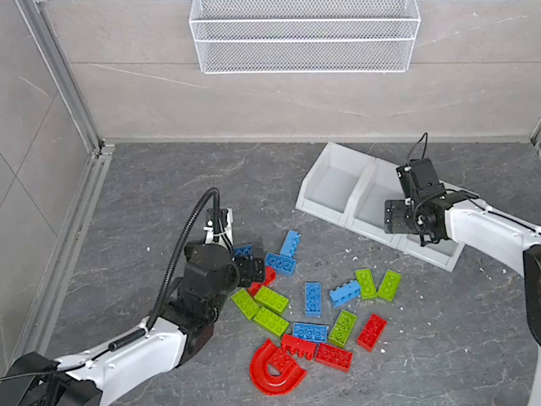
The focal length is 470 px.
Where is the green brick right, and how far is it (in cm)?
(340, 334), 88.2 cm
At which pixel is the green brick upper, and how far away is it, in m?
(275, 301), 0.929 m
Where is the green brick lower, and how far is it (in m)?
(270, 320), 0.905 m
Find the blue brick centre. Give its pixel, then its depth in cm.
(313, 297), 92.9 cm
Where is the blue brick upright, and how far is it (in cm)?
(290, 247), 99.2 cm
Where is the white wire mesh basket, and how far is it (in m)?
(377, 36), 0.899 m
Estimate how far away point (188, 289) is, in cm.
67.6
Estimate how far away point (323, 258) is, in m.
1.011
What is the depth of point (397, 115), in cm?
121.3
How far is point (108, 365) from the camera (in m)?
0.500
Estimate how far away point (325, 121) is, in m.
1.229
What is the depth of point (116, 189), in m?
1.134
